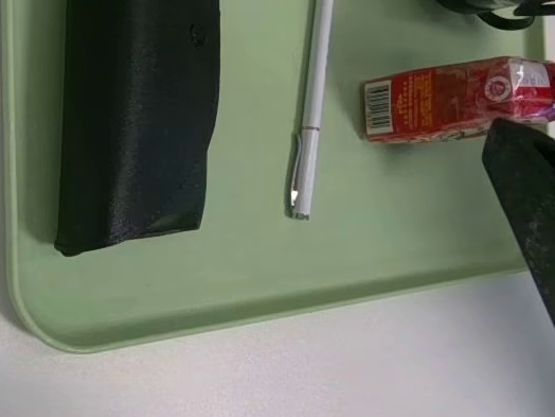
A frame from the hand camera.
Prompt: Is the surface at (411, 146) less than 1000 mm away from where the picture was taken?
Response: Yes

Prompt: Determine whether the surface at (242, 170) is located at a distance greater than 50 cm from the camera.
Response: No

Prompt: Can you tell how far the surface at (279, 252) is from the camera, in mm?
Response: 351

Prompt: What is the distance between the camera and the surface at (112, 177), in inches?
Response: 9.8

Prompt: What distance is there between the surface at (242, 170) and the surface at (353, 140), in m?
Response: 0.079

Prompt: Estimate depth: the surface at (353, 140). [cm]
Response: 38.5

